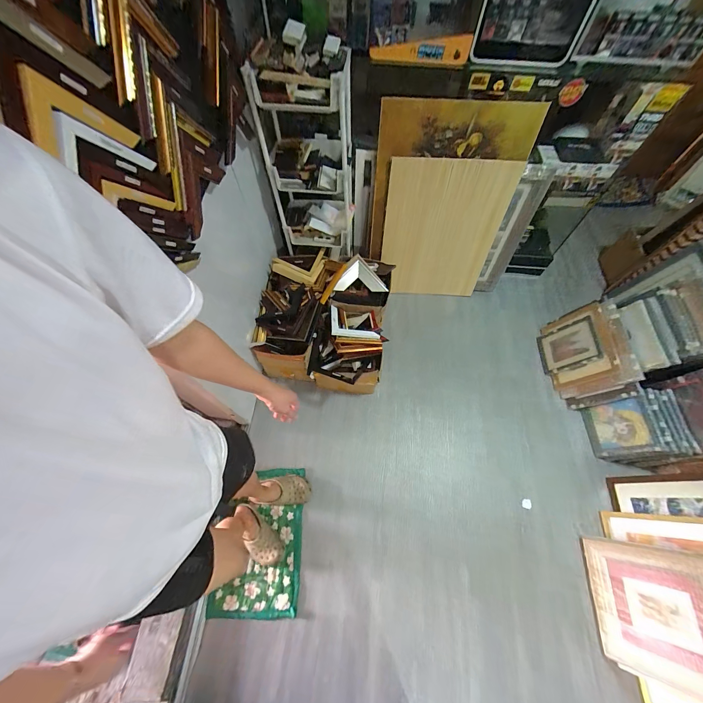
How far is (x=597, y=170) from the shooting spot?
1.280 meters

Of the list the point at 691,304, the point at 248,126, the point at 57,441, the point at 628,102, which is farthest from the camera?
the point at 691,304

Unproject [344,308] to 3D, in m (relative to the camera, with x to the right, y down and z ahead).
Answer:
(-0.029, -0.191, 1.320)

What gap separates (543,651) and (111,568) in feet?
4.706

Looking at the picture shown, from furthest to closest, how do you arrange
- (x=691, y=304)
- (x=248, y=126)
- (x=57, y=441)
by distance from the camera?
(x=691, y=304) → (x=248, y=126) → (x=57, y=441)

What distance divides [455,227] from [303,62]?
945mm

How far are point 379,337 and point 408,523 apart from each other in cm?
77.7

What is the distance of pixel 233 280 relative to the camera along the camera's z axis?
1.198 meters

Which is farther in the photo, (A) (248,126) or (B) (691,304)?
(B) (691,304)

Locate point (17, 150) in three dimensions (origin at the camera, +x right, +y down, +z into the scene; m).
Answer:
(-0.198, -0.119, 0.176)

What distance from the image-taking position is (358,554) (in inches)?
46.20

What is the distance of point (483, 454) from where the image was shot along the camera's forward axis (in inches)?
52.58

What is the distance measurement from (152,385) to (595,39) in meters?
1.659

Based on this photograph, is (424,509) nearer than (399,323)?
Yes

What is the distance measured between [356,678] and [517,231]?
2.020m

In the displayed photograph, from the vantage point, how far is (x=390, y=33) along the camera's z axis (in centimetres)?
91.7

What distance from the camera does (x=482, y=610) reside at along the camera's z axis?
110.8cm

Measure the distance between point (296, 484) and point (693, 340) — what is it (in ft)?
5.569

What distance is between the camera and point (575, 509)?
126.0cm

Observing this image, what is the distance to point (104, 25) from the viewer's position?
1.526ft

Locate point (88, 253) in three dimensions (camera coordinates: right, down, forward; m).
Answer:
(-0.184, -0.069, 0.208)

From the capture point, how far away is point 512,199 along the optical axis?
1367 mm

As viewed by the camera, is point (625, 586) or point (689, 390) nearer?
point (625, 586)
